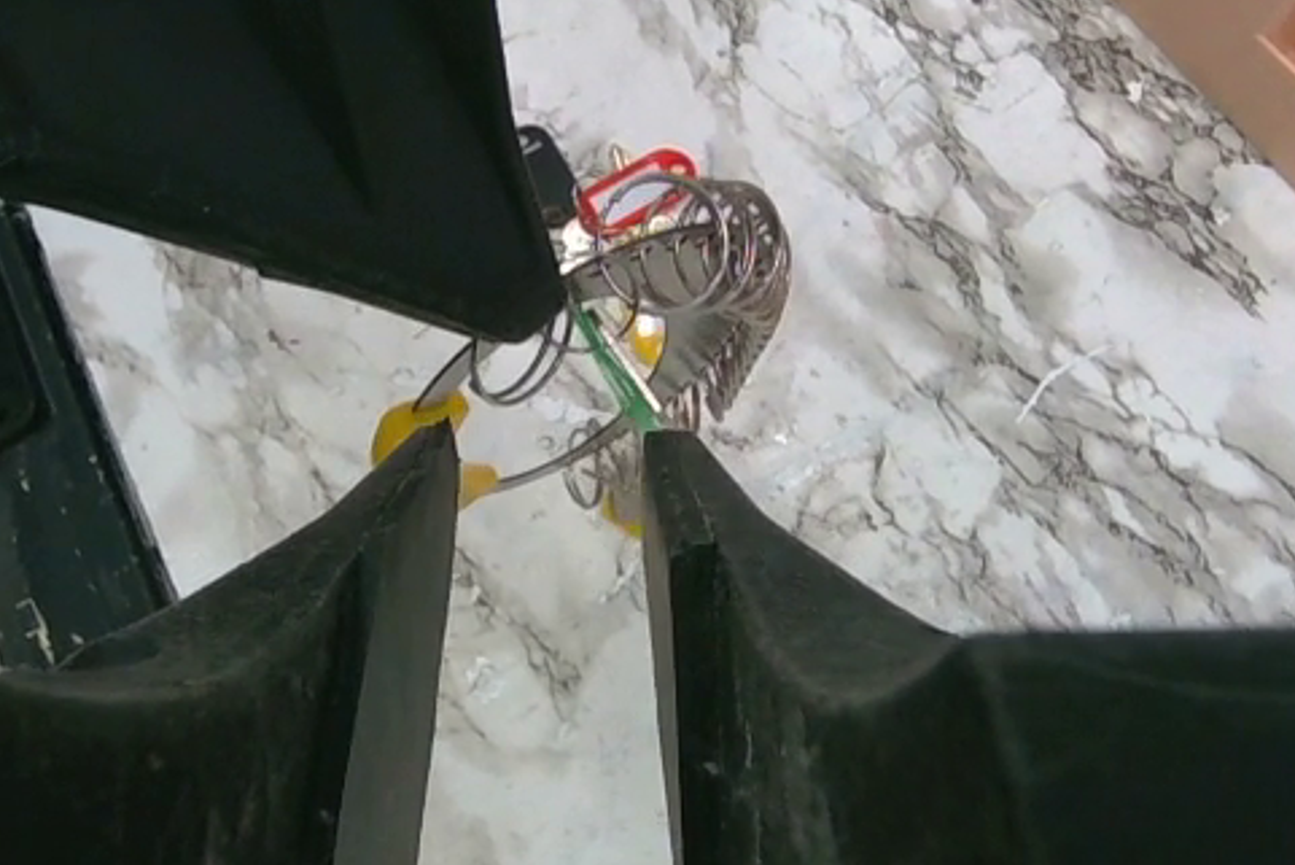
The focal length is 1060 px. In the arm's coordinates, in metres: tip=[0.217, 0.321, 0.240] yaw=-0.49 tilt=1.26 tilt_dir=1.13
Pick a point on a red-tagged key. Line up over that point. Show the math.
Red-tagged key: at (612, 203)
Spot straight below the gripper: (685, 612)
Error right in the picture: about -0.019 m
Error up in the picture: about 0.148 m
Picture right, in the arm's axes = (cos(yaw), sin(yaw)) = (cos(-0.49), sin(-0.49)) = (0.882, -0.471)
Picture up, in the arm's axes = (-sin(yaw), cos(yaw)) = (0.471, 0.882)
Move = error right * picture right + error up * picture up = -0.019 * (0.882, -0.471) + 0.148 * (0.471, 0.882) = (0.053, 0.139) m
Target = tip + move = (0.217, 0.321) + (0.053, 0.139) = (0.270, 0.460) m
Distance to move = sqrt(0.053^2 + 0.139^2) = 0.149 m
Lined up before the move (within 0.02 m)? 0.149 >= 0.02, so no
